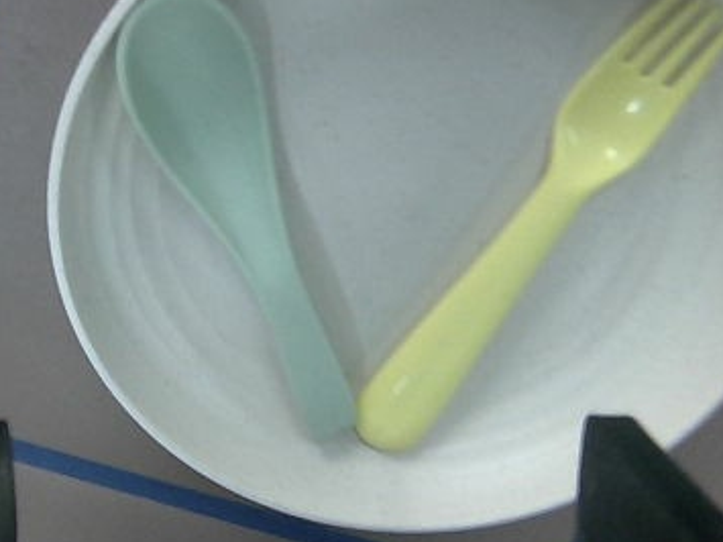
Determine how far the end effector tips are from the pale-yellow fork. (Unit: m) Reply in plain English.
The gap between the jaw tips and the pale-yellow fork is about 0.134 m.
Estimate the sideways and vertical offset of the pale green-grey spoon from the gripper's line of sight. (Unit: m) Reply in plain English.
The planar move that aligns the end effector with the pale green-grey spoon is 0.012 m to the left and 0.020 m up.
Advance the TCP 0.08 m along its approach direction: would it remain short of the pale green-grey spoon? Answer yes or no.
yes
